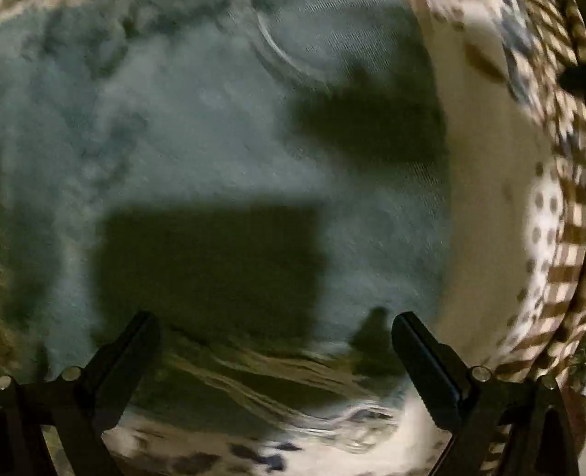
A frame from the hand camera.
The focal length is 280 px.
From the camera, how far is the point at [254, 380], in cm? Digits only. 17.2
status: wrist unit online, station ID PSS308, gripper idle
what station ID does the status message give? The station ID is PSS308.
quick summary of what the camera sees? A close, slightly blurry view of a blue-green piece of fabric lying over patterned cloth, with two black gripper fingers at the bottom corners.
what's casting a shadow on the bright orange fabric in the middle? The fabric in the middle is blue-green, not orange, and what casts the dark shadows on it isn't clear.
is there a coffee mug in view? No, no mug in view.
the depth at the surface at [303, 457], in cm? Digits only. 18.8
